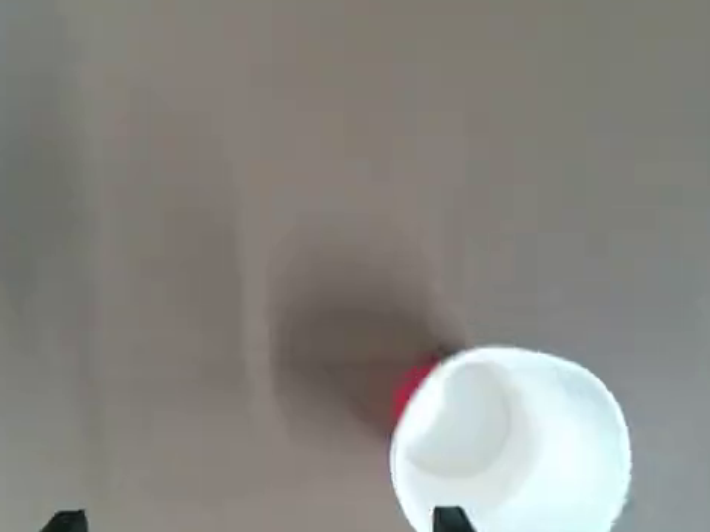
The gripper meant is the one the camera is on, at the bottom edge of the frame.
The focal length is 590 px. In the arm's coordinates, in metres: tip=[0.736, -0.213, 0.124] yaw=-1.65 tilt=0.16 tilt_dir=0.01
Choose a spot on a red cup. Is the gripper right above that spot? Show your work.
Red cup: at (511, 461)
Spot straight below the gripper: (284, 435)
Error right in the image ≈ 0.103 m
Error up in the image ≈ -0.011 m
Image right, in the arm's axes = (cos(yaw), sin(yaw)) = (cos(-1.65), sin(-1.65)) = (-0.079, -0.997)
Image up, in the arm's axes = (-sin(yaw), cos(yaw)) = (0.997, -0.079)
Move = error right × image right + error up × image up = 0.103 × (-0.079, -0.997) + (-0.011) × (0.997, -0.079) = (-0.019, -0.102) m
New position = tip + move = (0.736, -0.213) + (-0.019, -0.102) = (0.717, -0.315) m
Length of the move = √((-0.019)² + (-0.102)²) = 0.104 m
Lined up (within 0.02 m)? 0.104 ≥ 0.02, so no
